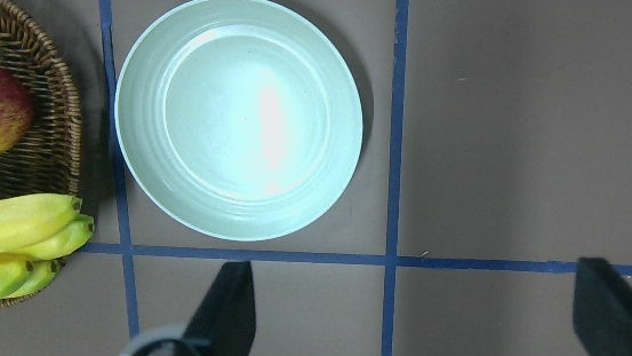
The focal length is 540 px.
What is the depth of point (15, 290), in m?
0.400
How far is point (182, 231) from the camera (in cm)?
47.1
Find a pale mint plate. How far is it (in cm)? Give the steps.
Pixel: (240, 119)
Edge pixels: (116, 118), (361, 118)
Size in the image = 361 − 116 = 245 px
Real size ≈ 19.3 cm
Distance from the camera = focal length × real size / size in the image = 540 × 19.3 / 245 = 42.5 cm
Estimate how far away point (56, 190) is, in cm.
44.7
